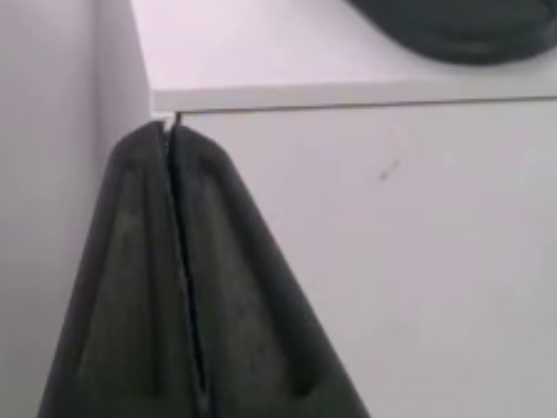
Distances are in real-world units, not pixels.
The segment joining the spot at pixel (531,184) and the spot at pixel (459,90) has a length of 61 millimetres.
The distance from the spot at pixel (434,327) to the spot at pixel (491,33) is 147 millimetres.
Of the spot at pixel (531,184) and the spot at pixel (8,335), nearest the camera position is the spot at pixel (531,184).
From where the picture was taken, the spot at pixel (459,90) is about 311 millimetres away.
The depth of the spot at pixel (491,33) is 317 millimetres.
The estimated depth of the spot at pixel (434,327) from the camera is 403 millimetres.
